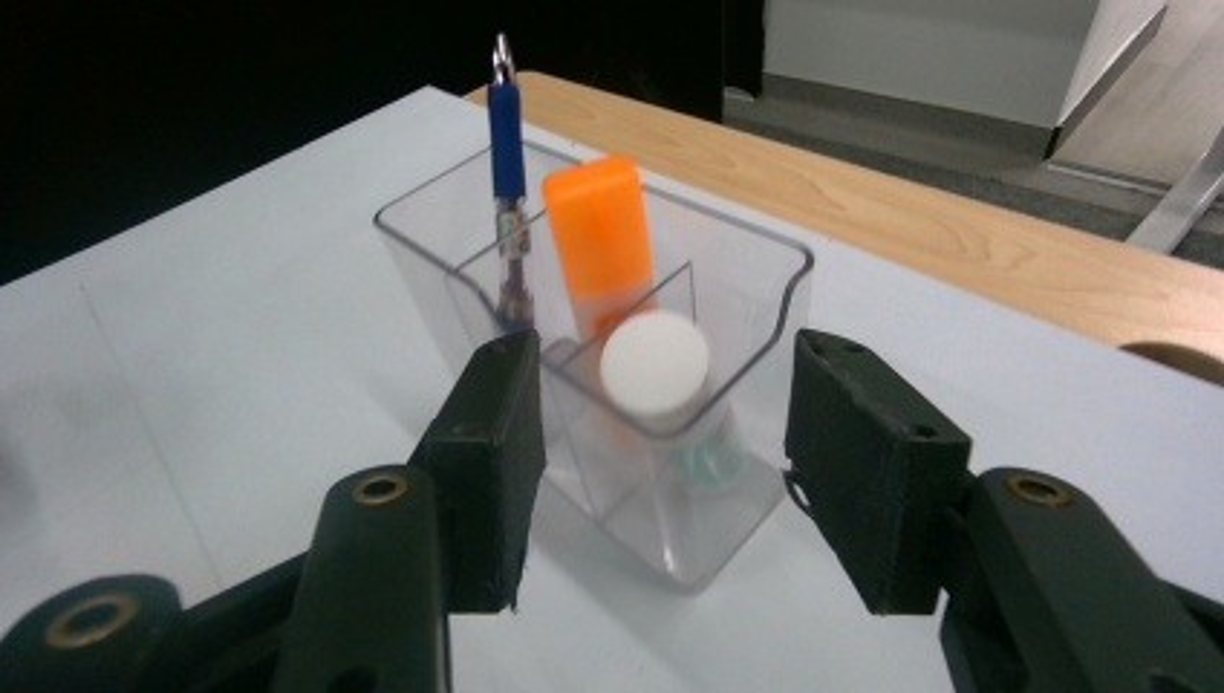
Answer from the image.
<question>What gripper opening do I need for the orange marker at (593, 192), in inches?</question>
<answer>1.0in</answer>
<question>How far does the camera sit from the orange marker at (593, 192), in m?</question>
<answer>0.161m</answer>
